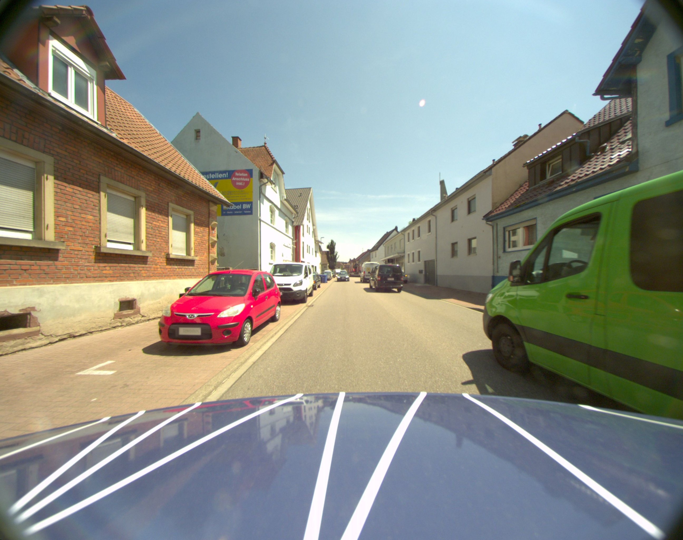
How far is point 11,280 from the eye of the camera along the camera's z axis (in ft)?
13.8

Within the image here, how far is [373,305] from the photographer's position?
1102 centimetres

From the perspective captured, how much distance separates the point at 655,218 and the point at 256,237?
15882 millimetres

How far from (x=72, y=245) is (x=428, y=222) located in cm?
2372

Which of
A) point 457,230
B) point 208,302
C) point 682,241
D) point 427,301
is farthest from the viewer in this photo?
point 457,230

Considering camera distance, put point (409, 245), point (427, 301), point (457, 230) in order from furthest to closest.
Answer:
1. point (409, 245)
2. point (457, 230)
3. point (427, 301)

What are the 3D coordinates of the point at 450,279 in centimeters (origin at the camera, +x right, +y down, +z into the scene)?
(842, 52, 1872)

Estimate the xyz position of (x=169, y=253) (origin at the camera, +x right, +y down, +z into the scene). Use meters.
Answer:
(-5.72, -0.62, 7.92)

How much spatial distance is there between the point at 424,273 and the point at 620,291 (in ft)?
77.2

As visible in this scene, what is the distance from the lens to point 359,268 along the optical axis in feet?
237

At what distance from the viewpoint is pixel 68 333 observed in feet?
16.3

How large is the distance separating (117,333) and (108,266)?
1.68 meters

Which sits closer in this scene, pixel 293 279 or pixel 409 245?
pixel 293 279

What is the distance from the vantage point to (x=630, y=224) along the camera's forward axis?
2.08 meters

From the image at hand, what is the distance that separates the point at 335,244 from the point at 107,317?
58.4 m

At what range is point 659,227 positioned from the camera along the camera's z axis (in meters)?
2.04

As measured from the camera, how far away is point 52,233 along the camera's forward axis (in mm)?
4764

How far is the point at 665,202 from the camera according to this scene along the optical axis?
1935 millimetres

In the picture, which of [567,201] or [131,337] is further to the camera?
[567,201]

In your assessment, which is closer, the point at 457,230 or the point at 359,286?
the point at 457,230

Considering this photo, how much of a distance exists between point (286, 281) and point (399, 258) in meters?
27.7

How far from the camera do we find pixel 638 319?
1.93 m

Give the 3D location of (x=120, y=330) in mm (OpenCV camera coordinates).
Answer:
(-5657, 1473, 6108)
